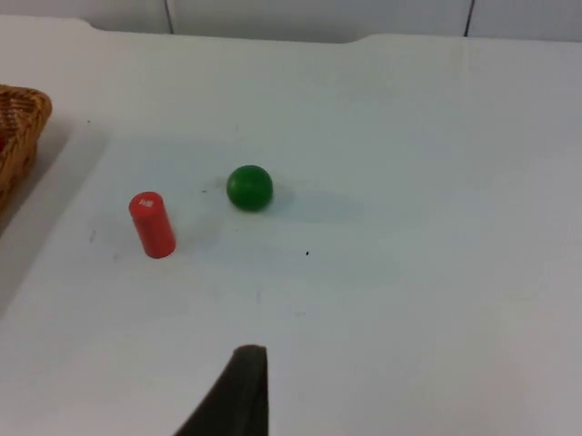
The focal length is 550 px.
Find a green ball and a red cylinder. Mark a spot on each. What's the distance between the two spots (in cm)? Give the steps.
Green ball: pixel (249, 185), depth ≈ 51.0 cm
Red cylinder: pixel (148, 213), depth ≈ 45.9 cm
Difference in the image plane ≈ 8.4 cm
Depth difference = 51.0 - 45.9 = 5.1 cm
Total distance = sqrt(difference in the image plane^2 + depth difference^2) = sqrt(8.4^2 + 5.1^2) = 9.8 cm
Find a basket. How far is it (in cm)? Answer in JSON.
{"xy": [25, 108], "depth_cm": 57.3}
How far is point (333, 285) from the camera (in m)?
0.47
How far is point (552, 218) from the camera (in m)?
0.51
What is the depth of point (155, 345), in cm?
44.4
